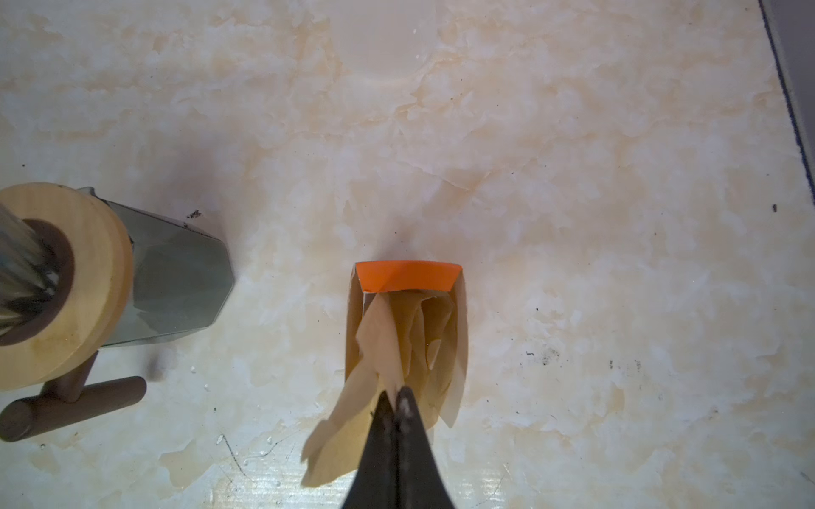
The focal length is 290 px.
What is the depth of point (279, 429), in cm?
23.1
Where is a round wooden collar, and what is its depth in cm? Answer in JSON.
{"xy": [57, 356], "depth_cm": 13.9}
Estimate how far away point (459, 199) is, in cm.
26.4
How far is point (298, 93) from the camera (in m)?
0.285
